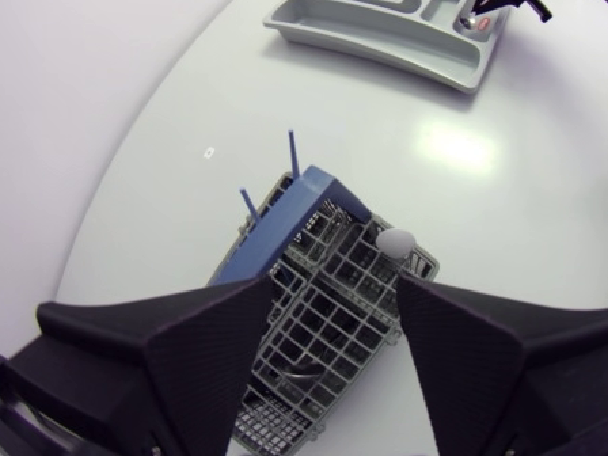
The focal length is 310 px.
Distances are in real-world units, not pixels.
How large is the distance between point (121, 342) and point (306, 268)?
0.192 metres

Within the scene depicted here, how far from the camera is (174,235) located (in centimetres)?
44.1

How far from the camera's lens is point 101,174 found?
562mm

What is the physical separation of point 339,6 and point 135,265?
0.541 meters

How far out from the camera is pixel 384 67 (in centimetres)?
39.2

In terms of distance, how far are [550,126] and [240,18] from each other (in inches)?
24.49

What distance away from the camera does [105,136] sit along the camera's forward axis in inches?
20.95

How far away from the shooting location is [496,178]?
1.006 ft

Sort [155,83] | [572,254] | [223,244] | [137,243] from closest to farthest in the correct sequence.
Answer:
[572,254] < [223,244] < [137,243] < [155,83]

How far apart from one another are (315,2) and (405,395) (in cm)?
58.8

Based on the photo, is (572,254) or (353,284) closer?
(353,284)

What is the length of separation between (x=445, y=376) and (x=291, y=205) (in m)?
0.102

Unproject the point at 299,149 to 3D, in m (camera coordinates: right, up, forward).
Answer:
(-0.007, 0.104, 0.403)

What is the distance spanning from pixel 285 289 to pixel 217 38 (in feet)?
1.875

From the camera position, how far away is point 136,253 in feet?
1.518

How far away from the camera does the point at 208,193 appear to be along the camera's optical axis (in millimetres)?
437

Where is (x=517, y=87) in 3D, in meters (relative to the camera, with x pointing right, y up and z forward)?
(0.293, 0.191, 0.317)

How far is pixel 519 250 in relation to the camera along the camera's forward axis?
0.280 meters

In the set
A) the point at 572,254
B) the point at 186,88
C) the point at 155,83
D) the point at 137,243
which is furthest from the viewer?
the point at 155,83

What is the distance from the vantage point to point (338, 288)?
0.221 meters

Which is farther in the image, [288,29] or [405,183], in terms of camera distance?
[288,29]

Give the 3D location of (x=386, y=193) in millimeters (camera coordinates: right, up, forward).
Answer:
(96, 40, 349)

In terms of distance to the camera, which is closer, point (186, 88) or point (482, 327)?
point (482, 327)
